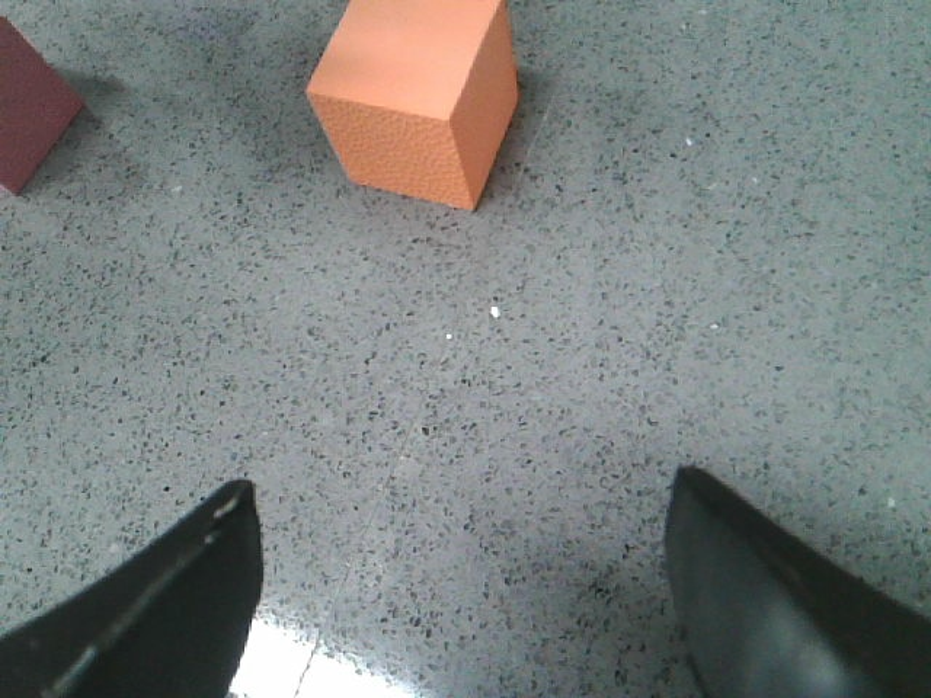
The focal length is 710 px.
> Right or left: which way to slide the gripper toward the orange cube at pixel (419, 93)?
Should be left.
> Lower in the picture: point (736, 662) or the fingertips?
In the picture, point (736, 662) appears lower than the fingertips.
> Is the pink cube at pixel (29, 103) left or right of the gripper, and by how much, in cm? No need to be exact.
21 centimeters to the left, more or less.
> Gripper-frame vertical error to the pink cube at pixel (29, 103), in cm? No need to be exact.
The up/down offset of the pink cube at pixel (29, 103) from the tool axis, in the end effector's frame, is 5 centimeters up.
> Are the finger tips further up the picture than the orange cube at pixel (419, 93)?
No.
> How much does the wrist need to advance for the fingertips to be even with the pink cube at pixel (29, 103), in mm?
258 millimeters ahead.
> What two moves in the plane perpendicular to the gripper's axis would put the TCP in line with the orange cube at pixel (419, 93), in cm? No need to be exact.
It's 2 centimeters to the left and 6 centimeters up.
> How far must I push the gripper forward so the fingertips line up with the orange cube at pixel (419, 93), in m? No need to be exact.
The orange cube at pixel (419, 93): 0.18 meters.
